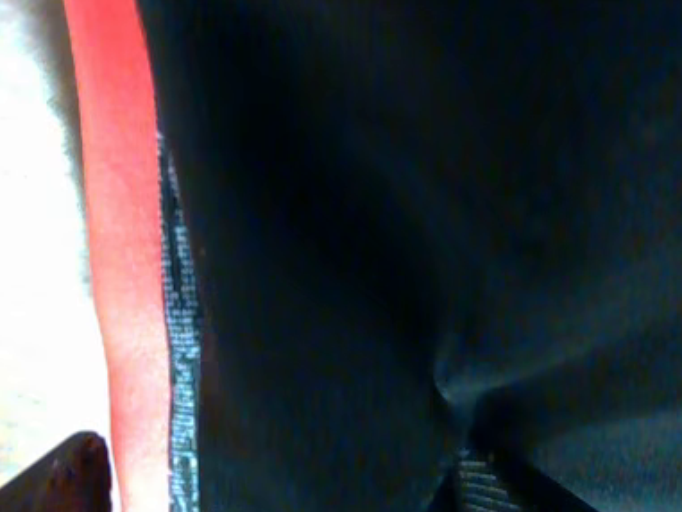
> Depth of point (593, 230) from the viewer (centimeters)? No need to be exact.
about 10 centimeters
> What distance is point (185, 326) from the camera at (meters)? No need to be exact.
about 0.09 meters
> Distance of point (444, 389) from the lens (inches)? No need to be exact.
about 4 inches
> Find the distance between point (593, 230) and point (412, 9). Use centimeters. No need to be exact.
about 5 centimeters
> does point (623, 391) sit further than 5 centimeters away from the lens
yes
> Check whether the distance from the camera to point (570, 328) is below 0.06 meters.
no
